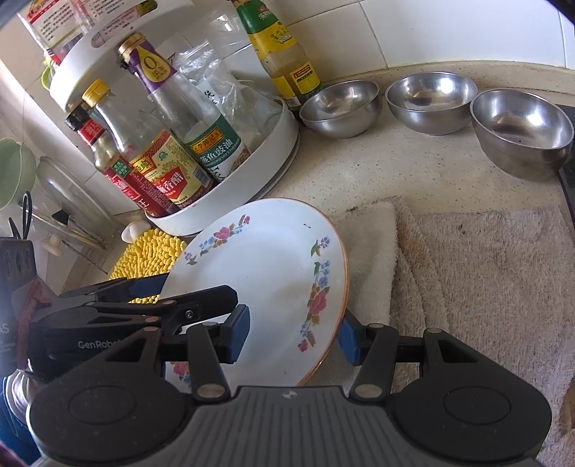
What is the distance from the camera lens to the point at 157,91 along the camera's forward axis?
232mm

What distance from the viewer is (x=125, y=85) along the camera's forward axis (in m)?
0.31

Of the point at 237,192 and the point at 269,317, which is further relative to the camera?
the point at 237,192

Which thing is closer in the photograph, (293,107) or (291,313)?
(291,313)

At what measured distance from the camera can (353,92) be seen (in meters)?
0.33

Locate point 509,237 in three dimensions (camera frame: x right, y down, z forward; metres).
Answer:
(0.177, -0.008, 0.160)

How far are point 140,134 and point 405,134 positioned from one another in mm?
317

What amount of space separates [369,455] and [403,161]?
29.1 cm

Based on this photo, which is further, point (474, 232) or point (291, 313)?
point (474, 232)

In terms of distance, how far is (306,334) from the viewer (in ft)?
0.43

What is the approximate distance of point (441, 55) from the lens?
275 millimetres

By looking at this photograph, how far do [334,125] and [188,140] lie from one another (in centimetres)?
17.8

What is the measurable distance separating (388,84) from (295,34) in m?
0.17

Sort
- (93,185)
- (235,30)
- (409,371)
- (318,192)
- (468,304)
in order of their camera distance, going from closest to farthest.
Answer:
(409,371) → (468,304) → (318,192) → (235,30) → (93,185)

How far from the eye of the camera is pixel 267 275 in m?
0.17

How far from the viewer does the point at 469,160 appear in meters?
0.22

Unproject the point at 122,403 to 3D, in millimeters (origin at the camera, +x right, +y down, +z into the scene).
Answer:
(-38, 35, 44)

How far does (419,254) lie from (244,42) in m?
0.45

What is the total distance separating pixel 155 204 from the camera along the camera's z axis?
0.34m

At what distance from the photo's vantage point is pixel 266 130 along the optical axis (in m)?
0.36

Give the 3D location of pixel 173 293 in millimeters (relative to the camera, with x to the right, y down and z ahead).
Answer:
(-103, 40, 220)

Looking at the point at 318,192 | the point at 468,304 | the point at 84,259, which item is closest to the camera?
the point at 468,304

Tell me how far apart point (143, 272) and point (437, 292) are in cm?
39.6
